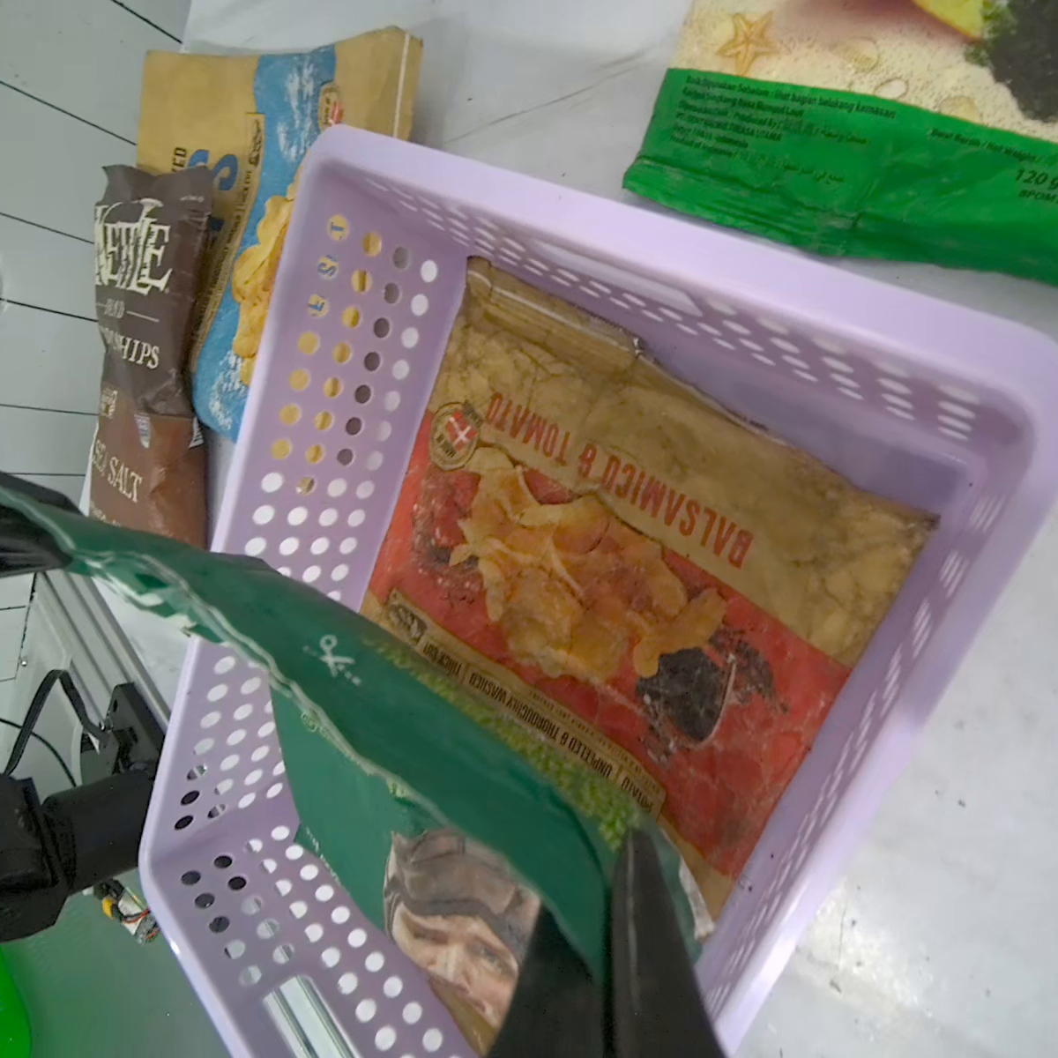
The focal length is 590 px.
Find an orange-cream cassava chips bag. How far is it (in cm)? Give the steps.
Pixel: (630, 567)
Opposite edges: (406, 475), (827, 710)
Apparent size = sqrt((827 - 406)^2 + (710 - 475)^2) = 482 px
Physical size ≈ 20.5 cm
Depth = focal length * physical size / apparent size = 590 * 20.5 / 482 = 25.1 cm
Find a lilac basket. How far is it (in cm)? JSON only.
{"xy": [983, 391], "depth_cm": 11.8}
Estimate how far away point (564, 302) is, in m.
0.243
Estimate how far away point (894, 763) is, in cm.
12.2
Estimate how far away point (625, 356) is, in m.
0.230
